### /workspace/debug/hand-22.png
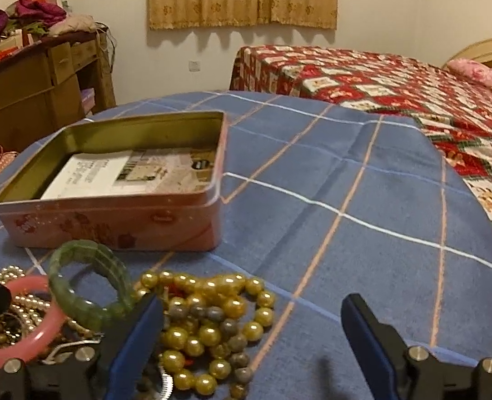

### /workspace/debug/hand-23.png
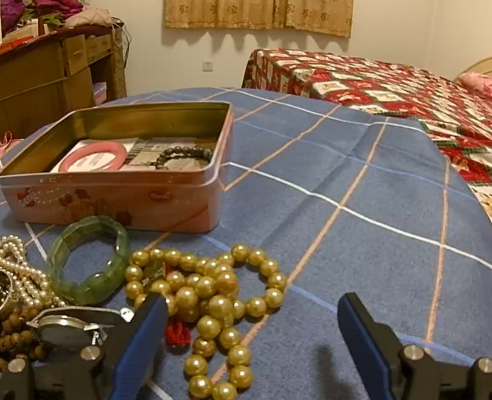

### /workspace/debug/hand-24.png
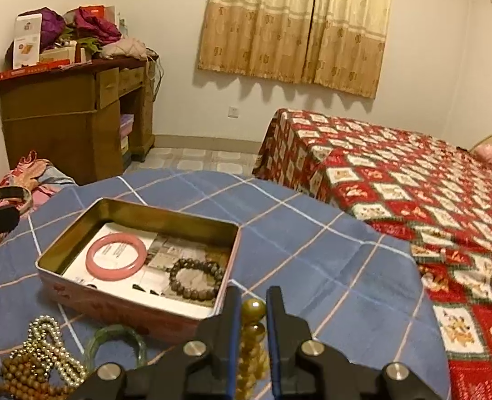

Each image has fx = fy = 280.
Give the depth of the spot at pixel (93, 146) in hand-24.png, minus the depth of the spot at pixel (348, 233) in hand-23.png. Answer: 91.0cm
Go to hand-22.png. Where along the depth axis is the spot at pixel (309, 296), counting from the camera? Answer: 15.6cm
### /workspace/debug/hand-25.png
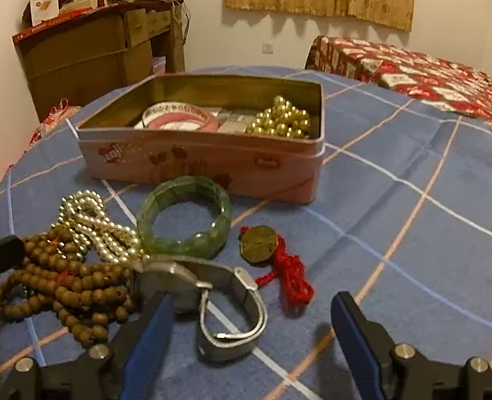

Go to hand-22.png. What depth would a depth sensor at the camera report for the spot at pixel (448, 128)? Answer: 37.2cm
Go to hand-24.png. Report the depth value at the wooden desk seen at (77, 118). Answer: 102.4cm
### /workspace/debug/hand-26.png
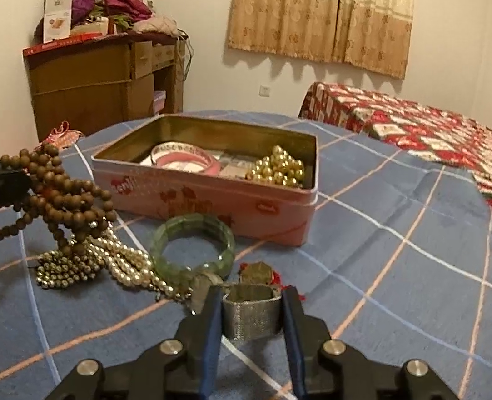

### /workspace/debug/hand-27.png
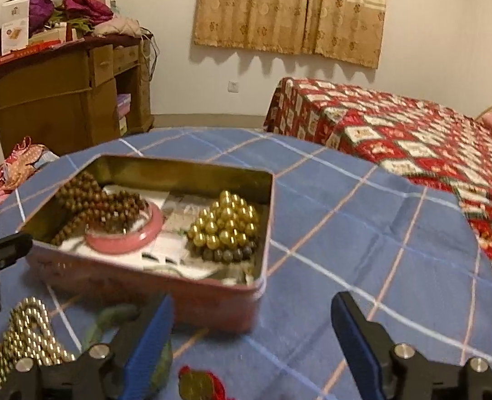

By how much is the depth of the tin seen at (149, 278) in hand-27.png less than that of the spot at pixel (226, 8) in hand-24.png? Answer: 160.0cm
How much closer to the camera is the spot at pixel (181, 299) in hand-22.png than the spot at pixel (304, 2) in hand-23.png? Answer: 162.0cm
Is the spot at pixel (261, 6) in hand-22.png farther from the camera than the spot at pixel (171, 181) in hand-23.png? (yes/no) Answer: Yes
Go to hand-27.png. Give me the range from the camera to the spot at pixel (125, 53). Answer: 133.5cm
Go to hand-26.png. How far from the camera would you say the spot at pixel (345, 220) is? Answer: 24.9cm
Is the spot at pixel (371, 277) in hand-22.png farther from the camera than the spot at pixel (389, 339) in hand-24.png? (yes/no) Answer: No
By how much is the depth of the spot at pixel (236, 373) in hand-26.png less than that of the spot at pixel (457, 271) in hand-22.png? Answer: 3.4cm
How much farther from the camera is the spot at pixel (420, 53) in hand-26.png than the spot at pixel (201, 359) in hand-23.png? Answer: 176.0cm
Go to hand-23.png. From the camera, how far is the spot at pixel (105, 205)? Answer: 17.6cm
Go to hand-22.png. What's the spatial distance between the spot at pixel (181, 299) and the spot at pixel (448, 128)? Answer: 48.1cm
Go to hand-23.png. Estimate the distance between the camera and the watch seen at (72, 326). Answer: 9.6cm
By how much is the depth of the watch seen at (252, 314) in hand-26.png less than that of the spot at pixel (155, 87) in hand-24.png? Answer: 192.8cm
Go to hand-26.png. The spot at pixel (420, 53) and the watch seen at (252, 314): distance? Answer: 272.4cm
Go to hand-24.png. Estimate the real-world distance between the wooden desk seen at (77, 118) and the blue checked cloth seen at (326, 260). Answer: 116.7cm
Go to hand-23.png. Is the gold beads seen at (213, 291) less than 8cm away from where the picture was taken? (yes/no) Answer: No
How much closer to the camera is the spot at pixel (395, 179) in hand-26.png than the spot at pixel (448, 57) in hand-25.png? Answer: 149.4cm
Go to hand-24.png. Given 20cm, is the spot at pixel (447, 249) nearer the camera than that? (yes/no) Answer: No
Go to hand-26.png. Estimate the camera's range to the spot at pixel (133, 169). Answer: 21.1cm
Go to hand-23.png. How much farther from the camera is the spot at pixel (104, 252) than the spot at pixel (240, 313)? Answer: 3.7cm
